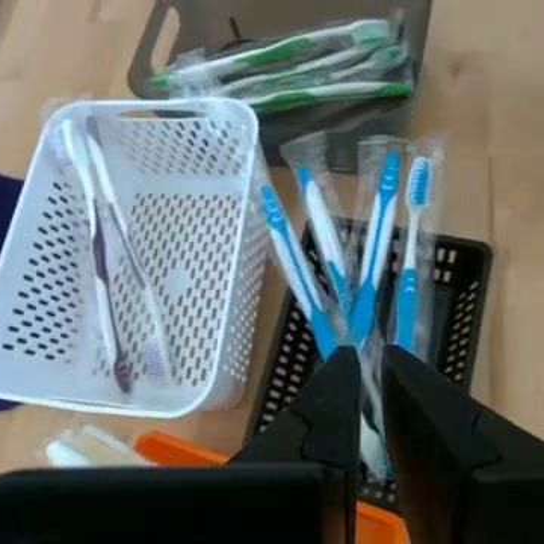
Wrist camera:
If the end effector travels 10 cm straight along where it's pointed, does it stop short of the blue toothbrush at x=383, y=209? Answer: yes
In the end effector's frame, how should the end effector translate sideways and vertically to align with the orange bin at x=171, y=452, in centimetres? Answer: left by 9.1; down by 12.7
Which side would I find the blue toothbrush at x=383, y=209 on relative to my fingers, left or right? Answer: right
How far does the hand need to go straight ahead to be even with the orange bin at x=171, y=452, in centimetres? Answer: 12.2
